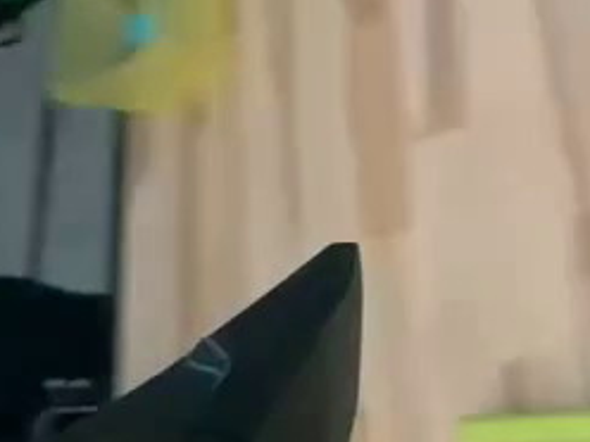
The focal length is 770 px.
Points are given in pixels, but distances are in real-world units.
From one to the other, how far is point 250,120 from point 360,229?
136 mm

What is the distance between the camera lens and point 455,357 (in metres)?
0.399

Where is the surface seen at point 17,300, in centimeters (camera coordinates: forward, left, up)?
(64.4, 20.7, -5.8)

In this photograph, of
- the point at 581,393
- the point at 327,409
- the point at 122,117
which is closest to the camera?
the point at 327,409

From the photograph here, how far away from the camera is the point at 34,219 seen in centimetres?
272.9

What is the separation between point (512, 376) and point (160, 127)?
14.27 inches

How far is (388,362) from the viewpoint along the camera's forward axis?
0.430 metres

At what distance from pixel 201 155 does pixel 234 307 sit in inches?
4.79

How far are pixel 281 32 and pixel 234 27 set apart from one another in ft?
0.185

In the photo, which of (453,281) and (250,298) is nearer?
(453,281)

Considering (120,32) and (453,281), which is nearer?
(453,281)

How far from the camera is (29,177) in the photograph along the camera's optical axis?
2.816 m

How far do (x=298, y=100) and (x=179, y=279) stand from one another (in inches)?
6.11

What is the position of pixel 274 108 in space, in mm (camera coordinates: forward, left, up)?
(535, 13, 78)

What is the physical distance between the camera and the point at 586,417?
1.056ft

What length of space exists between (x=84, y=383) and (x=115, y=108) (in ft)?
0.677

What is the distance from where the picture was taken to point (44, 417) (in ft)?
1.900

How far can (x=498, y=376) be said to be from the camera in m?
0.379

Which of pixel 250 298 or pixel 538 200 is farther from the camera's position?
pixel 250 298

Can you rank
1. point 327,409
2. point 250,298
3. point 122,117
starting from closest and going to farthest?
point 327,409, point 250,298, point 122,117

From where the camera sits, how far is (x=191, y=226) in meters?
0.575

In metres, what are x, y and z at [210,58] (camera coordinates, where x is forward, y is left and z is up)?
(0.577, 0.060, 0.120)

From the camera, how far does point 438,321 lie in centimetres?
40.9
